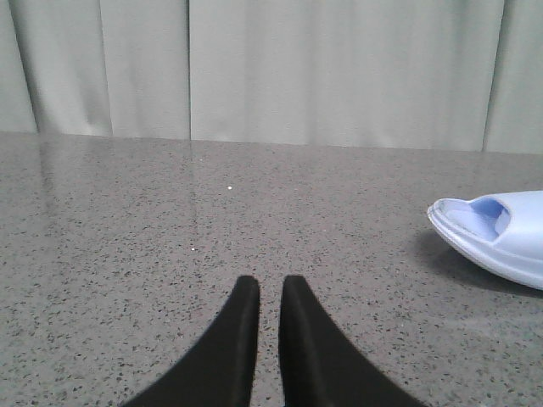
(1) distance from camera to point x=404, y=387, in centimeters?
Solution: 21.2
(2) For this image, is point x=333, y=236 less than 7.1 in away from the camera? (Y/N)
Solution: N
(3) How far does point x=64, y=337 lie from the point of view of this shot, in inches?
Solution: 9.4
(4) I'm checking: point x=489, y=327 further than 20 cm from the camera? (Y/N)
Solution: Y
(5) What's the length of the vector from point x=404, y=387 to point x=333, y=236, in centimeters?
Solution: 15.9
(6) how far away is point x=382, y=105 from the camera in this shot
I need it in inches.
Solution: 24.0
